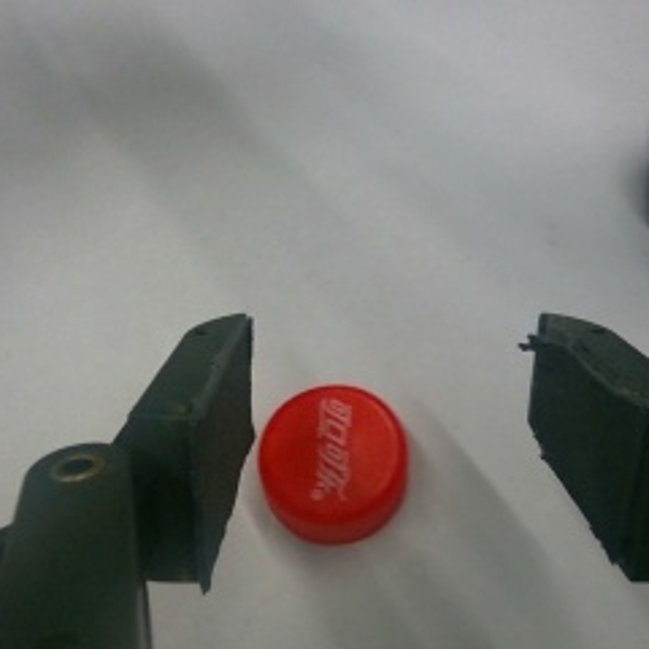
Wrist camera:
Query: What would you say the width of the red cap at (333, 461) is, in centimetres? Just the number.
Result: 2.9
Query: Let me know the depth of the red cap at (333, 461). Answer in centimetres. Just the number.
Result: 11.5
